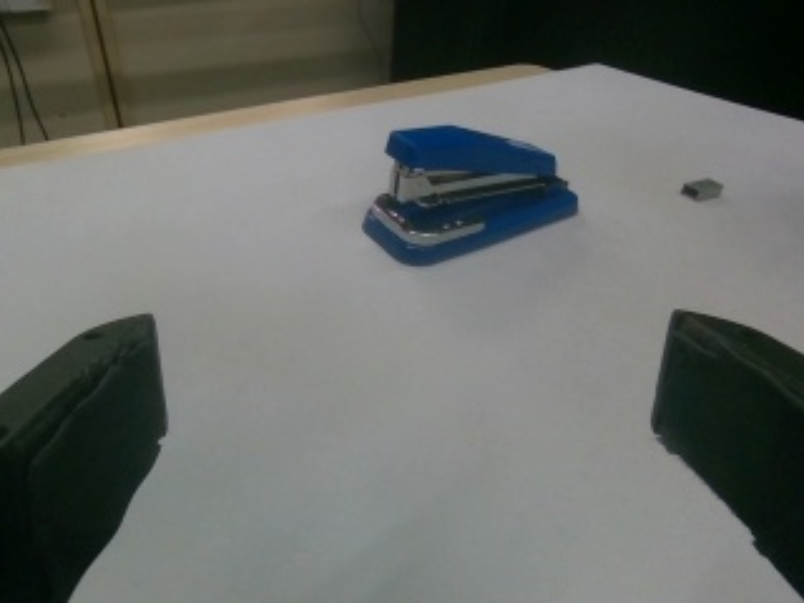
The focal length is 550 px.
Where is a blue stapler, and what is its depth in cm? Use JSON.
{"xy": [478, 189], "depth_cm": 30.6}
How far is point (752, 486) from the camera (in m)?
0.073
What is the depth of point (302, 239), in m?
0.306
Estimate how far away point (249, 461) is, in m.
0.190
